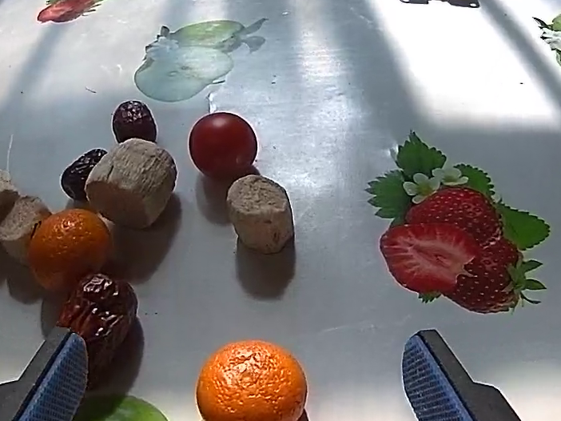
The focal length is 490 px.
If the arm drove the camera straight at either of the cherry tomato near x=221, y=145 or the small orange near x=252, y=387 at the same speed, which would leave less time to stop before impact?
the small orange

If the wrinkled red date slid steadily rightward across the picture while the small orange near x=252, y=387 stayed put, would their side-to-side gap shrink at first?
yes

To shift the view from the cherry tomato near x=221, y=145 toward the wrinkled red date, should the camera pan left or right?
left

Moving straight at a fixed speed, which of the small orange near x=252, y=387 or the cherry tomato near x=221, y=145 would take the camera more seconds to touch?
the cherry tomato

